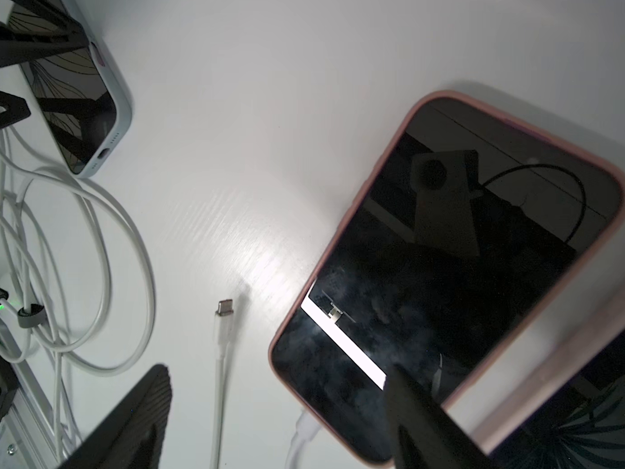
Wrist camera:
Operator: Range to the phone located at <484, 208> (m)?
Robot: Close to 0.113 metres.
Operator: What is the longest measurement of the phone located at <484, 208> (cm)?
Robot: It's about 14.9 centimetres long.
